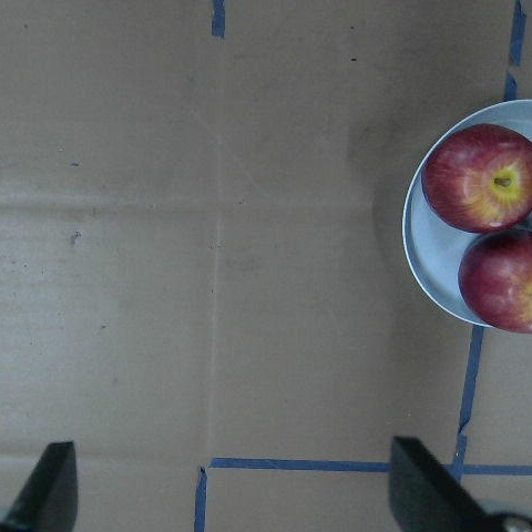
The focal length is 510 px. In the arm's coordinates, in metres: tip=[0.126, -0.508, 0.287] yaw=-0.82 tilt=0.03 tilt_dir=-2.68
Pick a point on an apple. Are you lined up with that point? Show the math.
Apple: at (483, 174)
Spot straight below the gripper: (211, 290)
Error right in the picture ≈ 0.189 m
Error up in the picture ≈ 0.092 m
Picture right, in the arm's axes = (cos(yaw), sin(yaw)) = (cos(-0.82), sin(-0.82)) = (0.682, -0.731)
Picture up, in the arm's axes = (-sin(yaw), cos(yaw)) = (0.731, 0.682)
Move = error right × picture right + error up × picture up = 0.189 × (0.682, -0.731) + 0.092 × (0.731, 0.682) = (0.196, -0.075) m
Target = tip + move = (0.126, -0.508) + (0.196, -0.075) = (0.322, -0.583) m
Length of the move = √(0.196² + (-0.075)²) = 0.210 m
Lined up (within 0.02 m)? 0.210 ≥ 0.02, so no
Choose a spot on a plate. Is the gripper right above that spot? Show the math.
Plate: at (435, 246)
Spot straight below the gripper: (211, 290)
Error right in the picture ≈ 0.186 m
Error up in the picture ≈ 0.035 m
Picture right, in the arm's axes = (cos(yaw), sin(yaw)) = (cos(-0.82), sin(-0.82)) = (0.682, -0.731)
Picture up, in the arm's axes = (-sin(yaw), cos(yaw)) = (0.731, 0.682)
Move = error right × picture right + error up × picture up = 0.186 × (0.682, -0.731) + 0.035 × (0.731, 0.682) = (0.152, -0.112) m
Target = tip + move = (0.126, -0.508) + (0.152, -0.112) = (0.278, -0.620) m
Length of the move = √(0.152² + (-0.112)²) = 0.189 m
Lined up (within 0.02 m)? 0.189 ≥ 0.02, so no
